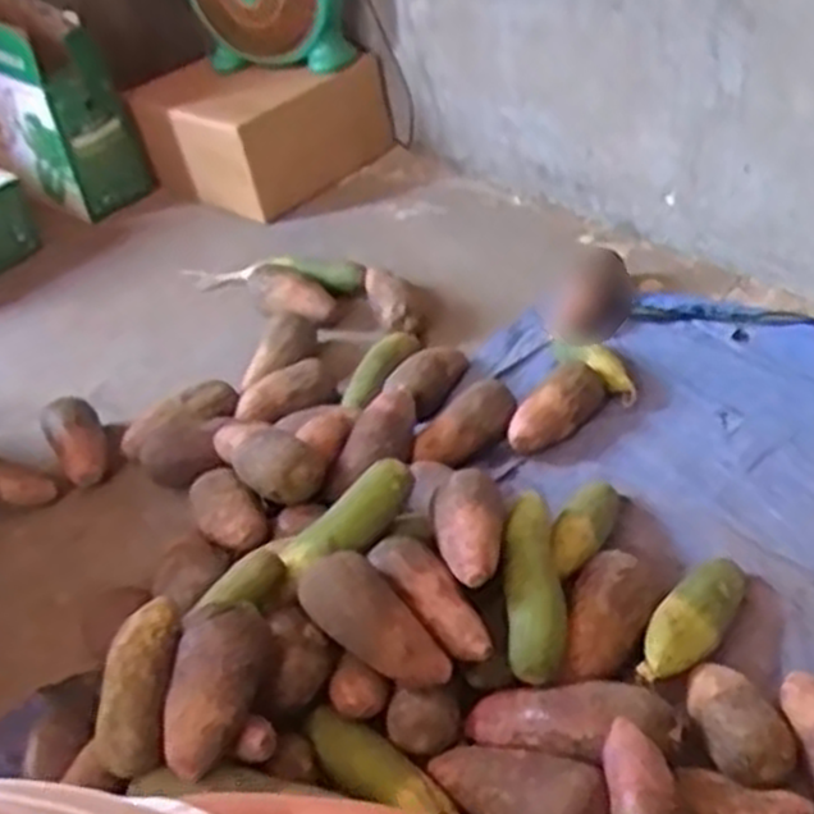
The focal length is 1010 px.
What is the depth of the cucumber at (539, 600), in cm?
99.5
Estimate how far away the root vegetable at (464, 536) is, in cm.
101.8
